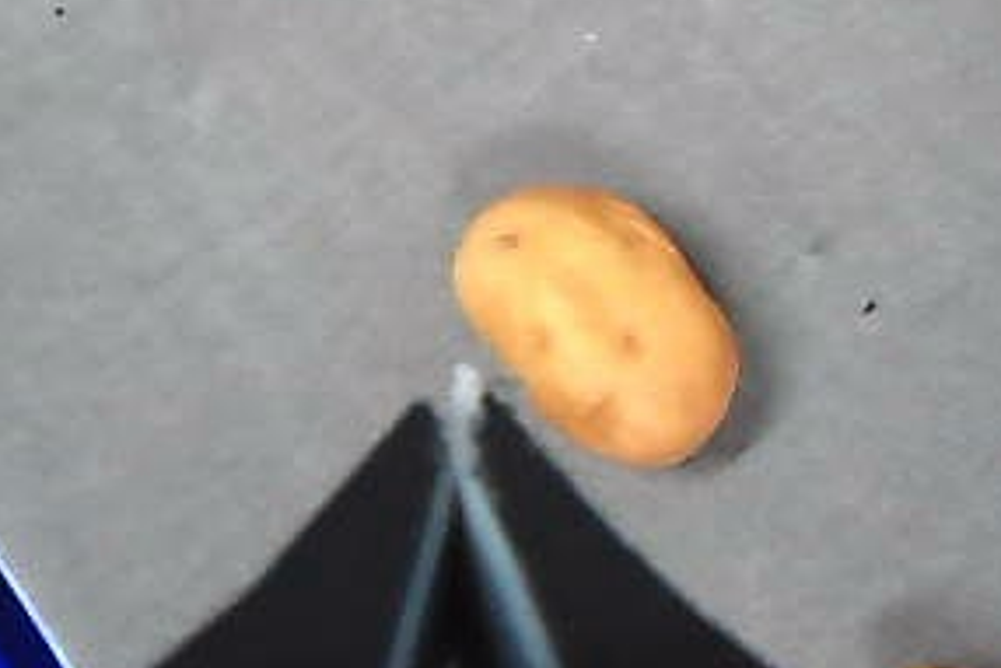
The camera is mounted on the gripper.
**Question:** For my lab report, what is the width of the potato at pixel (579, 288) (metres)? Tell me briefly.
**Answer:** The estimated width of the potato at pixel (579, 288) is 0.058 m.

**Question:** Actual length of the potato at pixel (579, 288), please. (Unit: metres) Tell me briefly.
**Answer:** The maximum extent of the potato at pixel (579, 288) is roughly 0.089 m.

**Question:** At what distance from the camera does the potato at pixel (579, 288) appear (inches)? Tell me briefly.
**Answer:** The distance from the camera to the potato at pixel (579, 288) is 17.3 in.

